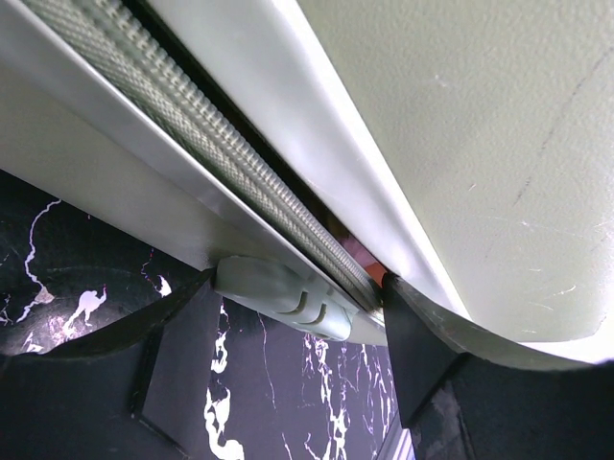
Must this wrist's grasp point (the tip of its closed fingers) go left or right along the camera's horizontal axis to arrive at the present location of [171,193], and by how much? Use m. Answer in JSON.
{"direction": "left", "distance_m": 0.041}

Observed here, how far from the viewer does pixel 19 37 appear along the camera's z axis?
0.209 feet

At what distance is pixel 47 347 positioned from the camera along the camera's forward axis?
0.143 metres

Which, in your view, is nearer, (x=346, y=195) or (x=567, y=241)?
(x=346, y=195)

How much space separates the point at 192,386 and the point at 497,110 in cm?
9.6

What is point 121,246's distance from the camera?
0.175 metres

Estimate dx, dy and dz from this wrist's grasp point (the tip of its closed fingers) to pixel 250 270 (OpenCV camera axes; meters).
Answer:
(-0.021, -0.004, 0.000)

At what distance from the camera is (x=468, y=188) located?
110mm

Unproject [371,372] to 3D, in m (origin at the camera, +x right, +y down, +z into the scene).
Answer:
(0.078, 0.170, 0.457)

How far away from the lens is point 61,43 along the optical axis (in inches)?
2.53

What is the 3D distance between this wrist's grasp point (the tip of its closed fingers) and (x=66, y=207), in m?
0.104

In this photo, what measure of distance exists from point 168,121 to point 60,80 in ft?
0.069

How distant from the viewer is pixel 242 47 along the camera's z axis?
6.8cm

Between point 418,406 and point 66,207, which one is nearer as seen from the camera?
point 418,406

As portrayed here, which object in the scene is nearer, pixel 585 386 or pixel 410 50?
pixel 585 386

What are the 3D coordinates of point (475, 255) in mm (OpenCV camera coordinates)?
(65, 9, 144)

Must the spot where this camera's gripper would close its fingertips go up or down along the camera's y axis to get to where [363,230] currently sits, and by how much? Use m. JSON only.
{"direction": "up", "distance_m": 0.020}

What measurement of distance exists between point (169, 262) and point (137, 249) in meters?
0.020

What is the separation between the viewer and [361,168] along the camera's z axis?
0.098m

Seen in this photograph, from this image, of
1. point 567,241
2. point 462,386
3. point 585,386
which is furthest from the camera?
point 567,241

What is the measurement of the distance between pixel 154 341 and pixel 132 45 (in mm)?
60

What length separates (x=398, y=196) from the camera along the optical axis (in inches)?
4.49

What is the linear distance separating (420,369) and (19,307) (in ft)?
0.465

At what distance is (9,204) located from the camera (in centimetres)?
13.6

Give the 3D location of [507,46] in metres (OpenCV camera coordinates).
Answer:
(0.038, -0.036, 0.071)

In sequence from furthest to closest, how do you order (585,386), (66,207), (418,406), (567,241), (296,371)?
(296,371) → (66,207) → (567,241) → (418,406) → (585,386)
